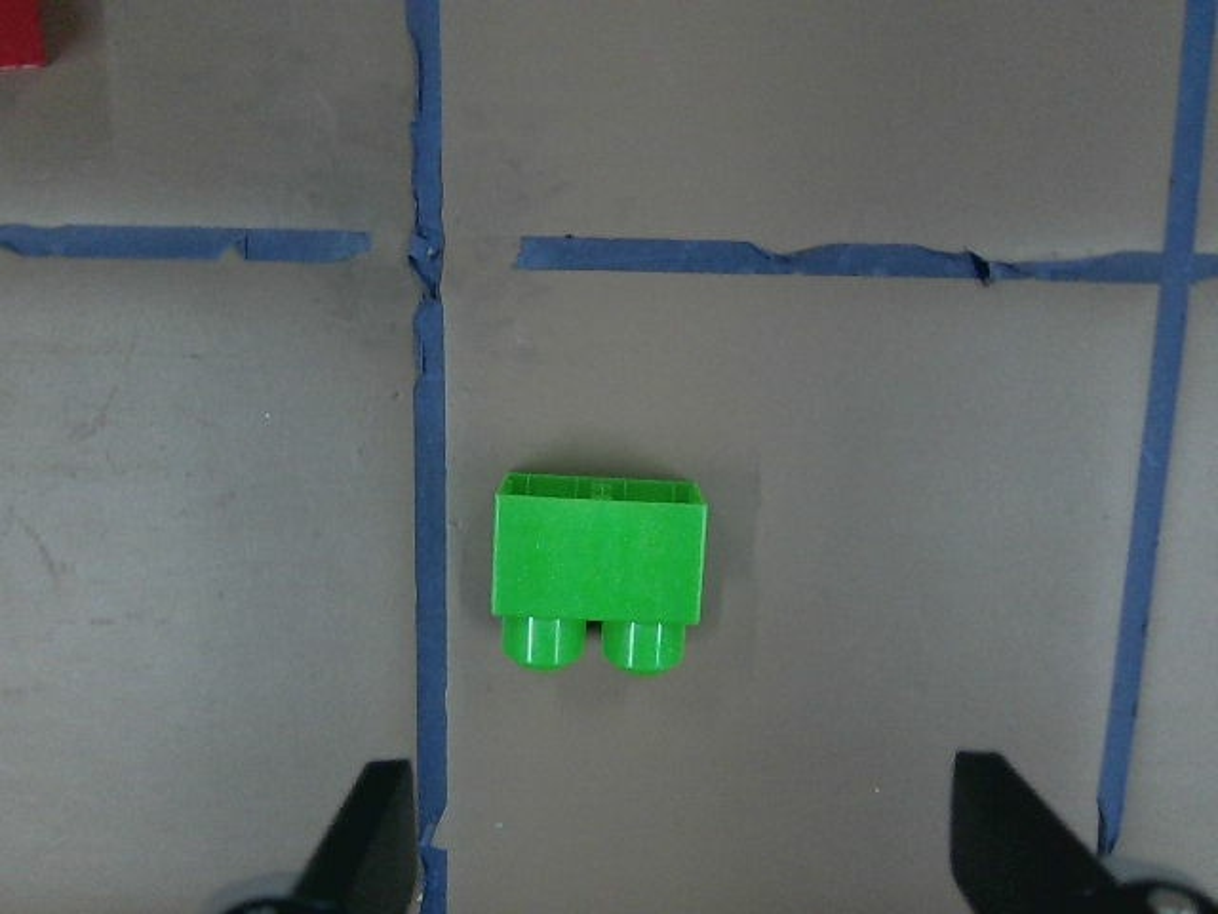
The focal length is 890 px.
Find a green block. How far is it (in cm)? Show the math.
Pixel: (590, 547)
Edge pixels: (493, 570), (702, 578)
Size in the image = √((702 − 493)² + (578 − 570)²) = 209 px
Physical size ≈ 6.2 cm
Depth = focal length × physical size / size in the image = 890 × 6.2 / 209 = 26.4 cm
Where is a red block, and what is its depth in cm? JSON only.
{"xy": [23, 48], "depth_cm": 25.7}
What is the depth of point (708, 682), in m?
0.30
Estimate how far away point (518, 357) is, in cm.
28.3
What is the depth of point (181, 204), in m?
0.27
